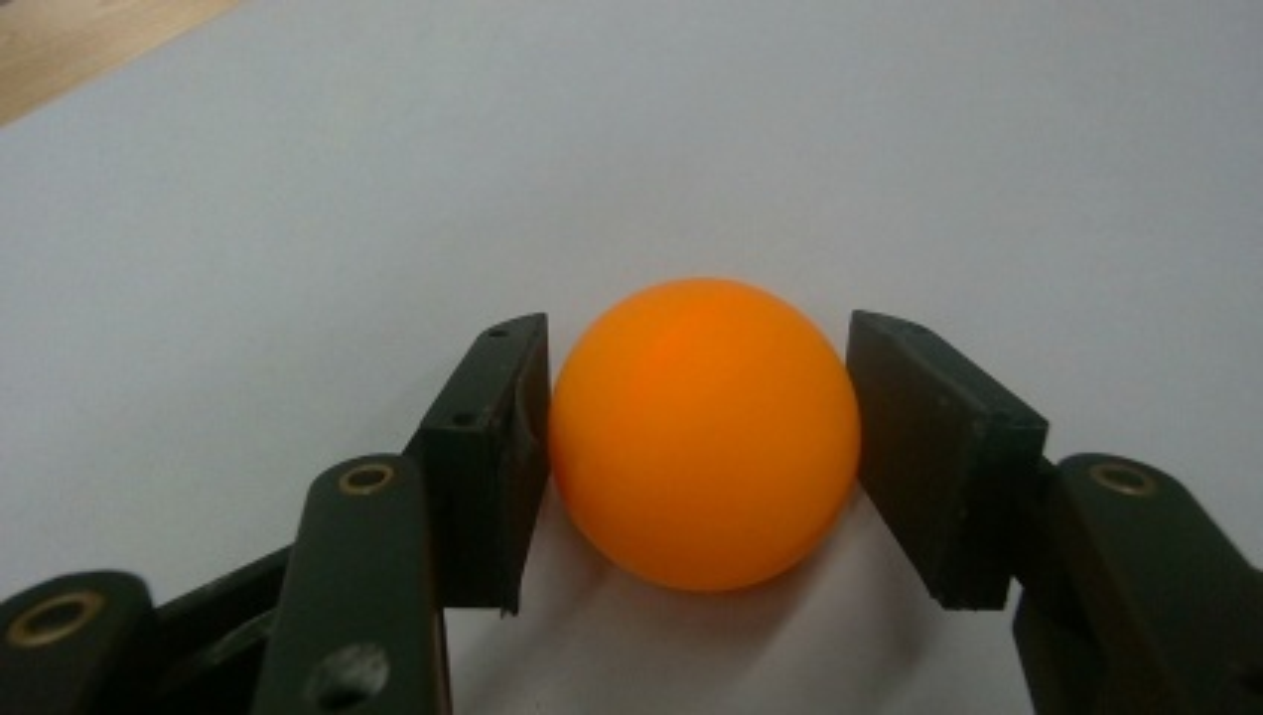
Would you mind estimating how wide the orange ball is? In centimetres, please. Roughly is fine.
4 centimetres.
